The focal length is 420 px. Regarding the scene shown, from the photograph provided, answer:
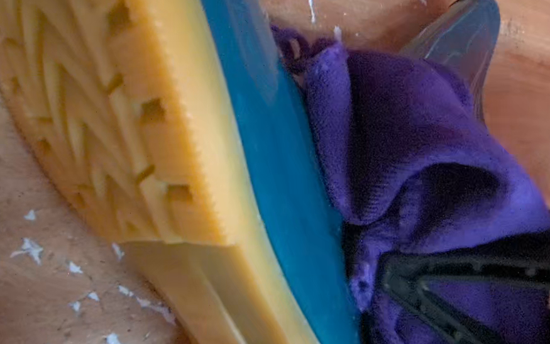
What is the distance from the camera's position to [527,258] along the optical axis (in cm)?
12.5

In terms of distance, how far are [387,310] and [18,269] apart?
0.12 m

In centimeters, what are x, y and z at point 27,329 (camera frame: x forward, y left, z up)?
(13.2, 7.9, -4.7)

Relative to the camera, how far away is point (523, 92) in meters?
0.36

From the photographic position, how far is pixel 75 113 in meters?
0.11

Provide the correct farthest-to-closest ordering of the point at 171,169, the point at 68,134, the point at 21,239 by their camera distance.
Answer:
the point at 21,239 → the point at 68,134 → the point at 171,169

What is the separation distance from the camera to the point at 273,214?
108 mm

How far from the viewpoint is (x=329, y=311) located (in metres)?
0.13

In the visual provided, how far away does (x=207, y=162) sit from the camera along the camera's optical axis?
89 mm

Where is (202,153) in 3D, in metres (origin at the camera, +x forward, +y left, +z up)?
(0.088, 0.015, 0.003)

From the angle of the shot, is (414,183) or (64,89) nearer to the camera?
(64,89)

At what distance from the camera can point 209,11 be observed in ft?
0.31

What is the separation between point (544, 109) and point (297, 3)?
0.924 feet

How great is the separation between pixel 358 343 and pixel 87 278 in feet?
0.32

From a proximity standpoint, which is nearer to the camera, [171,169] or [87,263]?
[171,169]

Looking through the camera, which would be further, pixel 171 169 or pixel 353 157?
pixel 353 157

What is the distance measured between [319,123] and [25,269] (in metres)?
0.11

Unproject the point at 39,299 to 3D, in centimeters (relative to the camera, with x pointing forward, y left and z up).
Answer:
(13.5, 7.7, -3.9)

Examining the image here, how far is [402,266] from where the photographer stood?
0.14 meters

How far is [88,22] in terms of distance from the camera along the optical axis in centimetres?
8.9

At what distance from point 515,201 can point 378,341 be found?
6.3 centimetres

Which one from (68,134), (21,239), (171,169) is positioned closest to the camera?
(171,169)

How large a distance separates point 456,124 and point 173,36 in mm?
92
